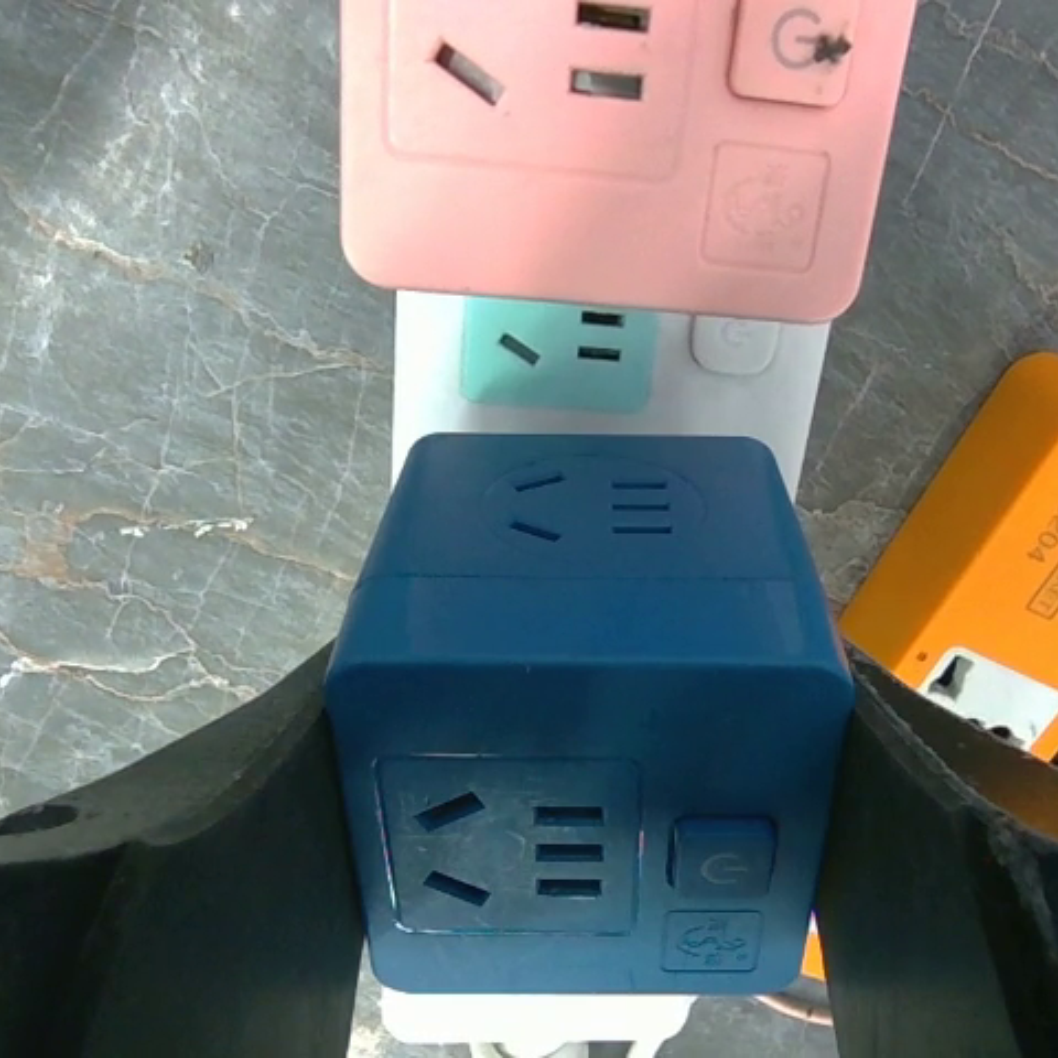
Query: With fingers that open to 0.03 metres, is the blue cube plug narrow enough for the gripper to close around it? Yes or no?
Result: no
Query: Relative to the white power strip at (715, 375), is the blue cube plug up or down in the image?
Result: down
Query: left or right: which way should the white power strip move to be centred horizontally in the shot?
Result: left
Query: Is the blue cube plug at a smaller or larger distance from the camera than the white power strip? Say closer or farther.
Result: closer
